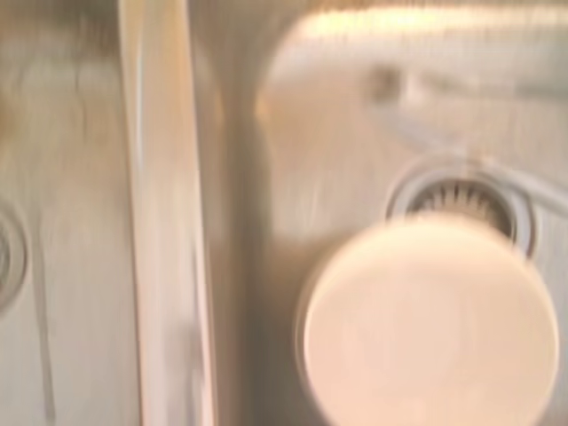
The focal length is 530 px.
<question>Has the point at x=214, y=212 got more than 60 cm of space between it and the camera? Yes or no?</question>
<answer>no</answer>
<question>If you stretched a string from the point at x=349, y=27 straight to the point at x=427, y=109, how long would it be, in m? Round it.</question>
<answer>0.08 m</answer>
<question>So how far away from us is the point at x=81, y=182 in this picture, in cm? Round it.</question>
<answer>38 cm</answer>
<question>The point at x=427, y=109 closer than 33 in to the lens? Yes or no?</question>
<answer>yes</answer>
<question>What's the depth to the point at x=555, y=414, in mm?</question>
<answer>399 mm</answer>
